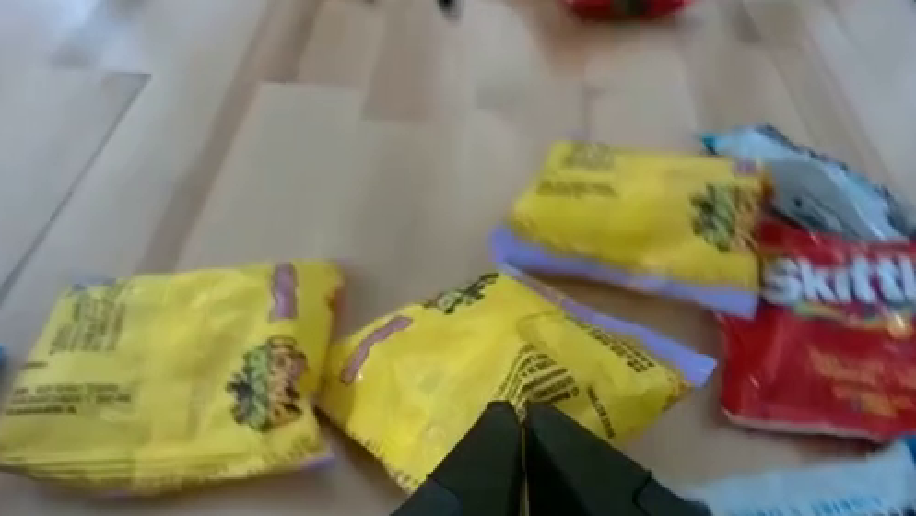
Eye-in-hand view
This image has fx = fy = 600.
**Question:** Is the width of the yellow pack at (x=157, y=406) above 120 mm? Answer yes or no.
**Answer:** No

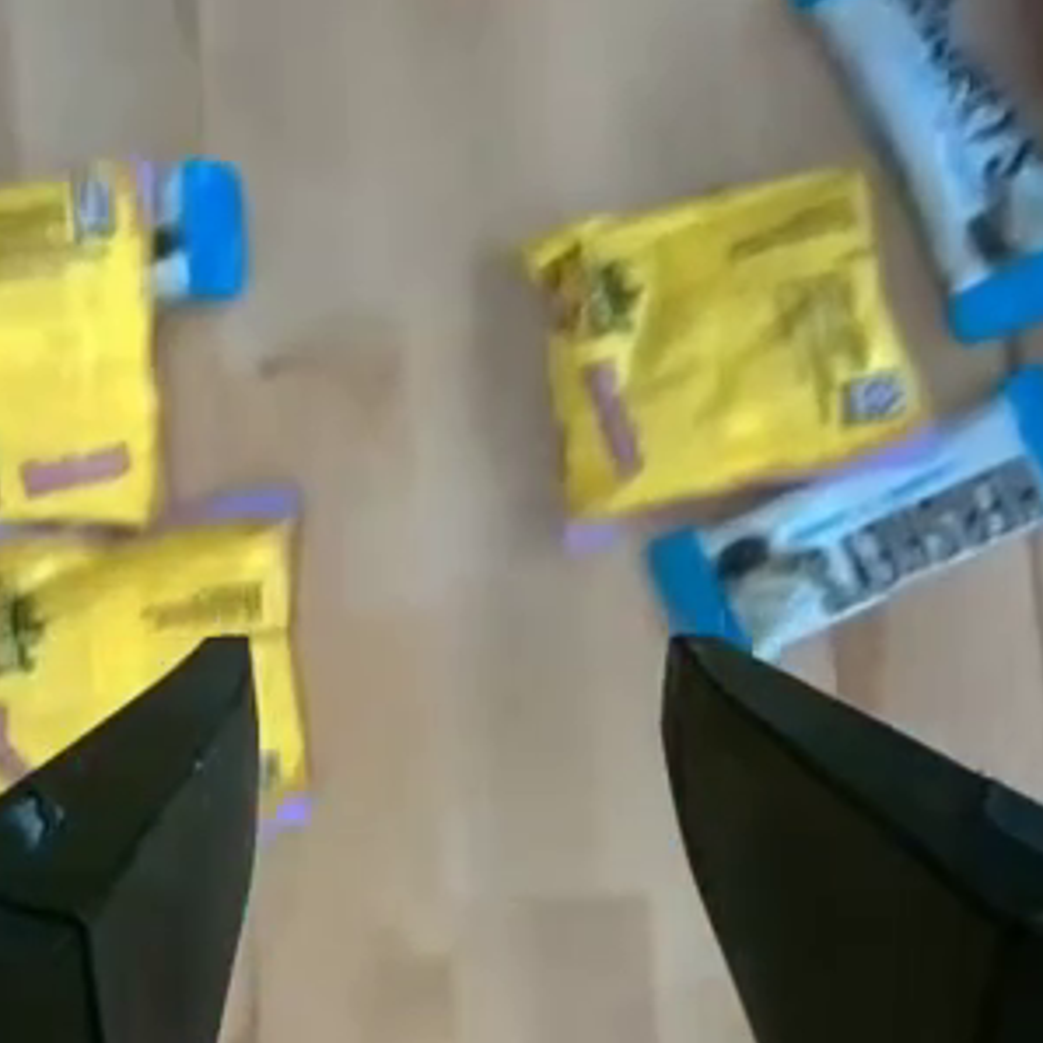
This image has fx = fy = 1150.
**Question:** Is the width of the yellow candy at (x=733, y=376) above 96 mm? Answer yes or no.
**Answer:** No

